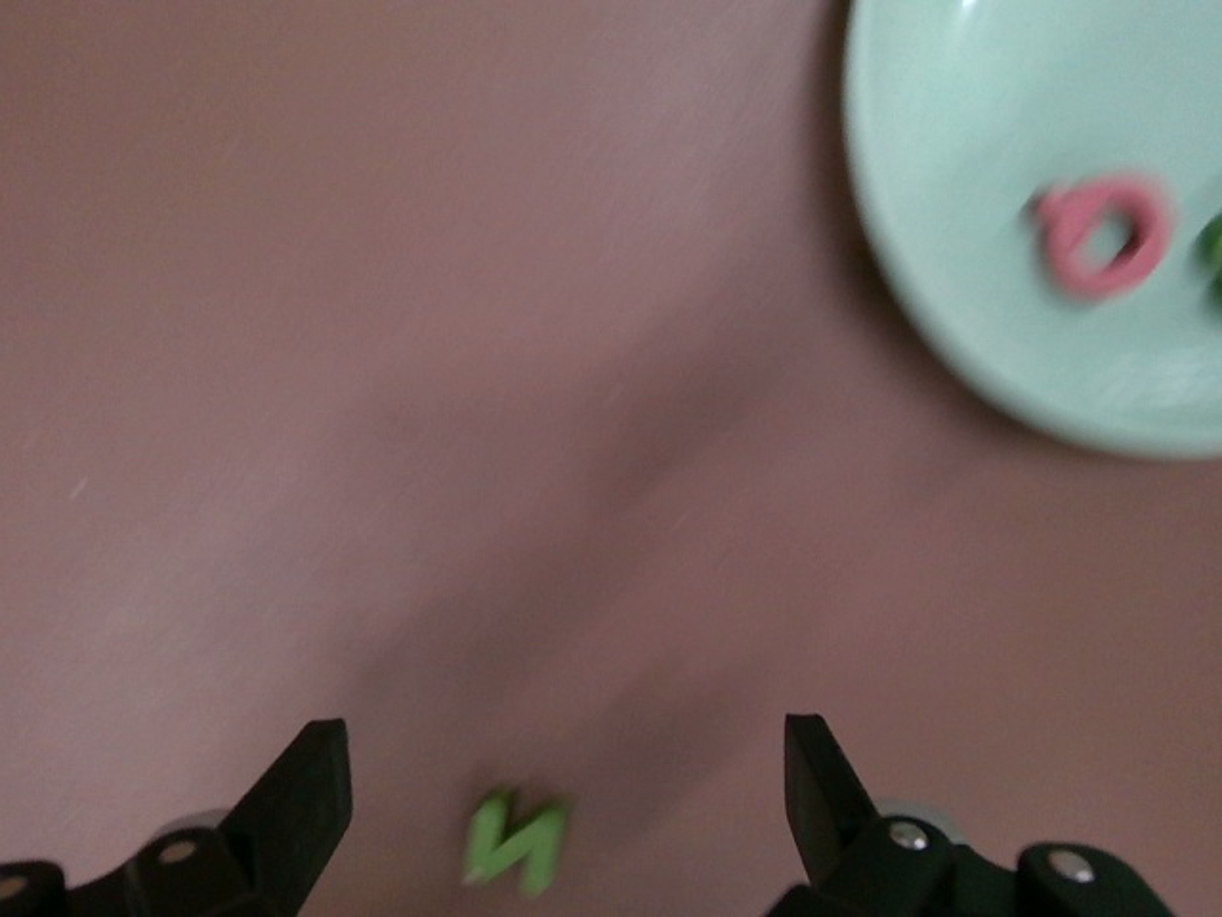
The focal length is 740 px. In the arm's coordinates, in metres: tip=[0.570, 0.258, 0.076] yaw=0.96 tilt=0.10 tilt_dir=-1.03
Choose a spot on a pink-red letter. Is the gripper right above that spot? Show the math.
Pink-red letter: pixel (1102, 234)
Where the gripper would land: (590, 593)
Offset right in the image ≈ 0.149 m
Offset up in the image ≈ 0.112 m
Image right, in the arm's axes = (cos(yaw), sin(yaw)) = (cos(0.96), sin(0.96)) = (0.574, 0.819)
Image up, in the arm's axes = (-sin(yaw), cos(yaw)) = (-0.819, 0.574)
Move = offset right * image right + offset up * image up = 0.149 * (0.574, 0.819) + 0.112 * (-0.819, 0.574) = (-0.006, 0.186) m
Goal = tip + move = (0.570, 0.258) + (-0.006, 0.186) = (0.564, 0.444) m
Length of the move = sqrt((-0.006)^2 + 0.186^2) = 0.186 m
Lined up (within 0.02 m)? 0.186 >= 0.02, so no
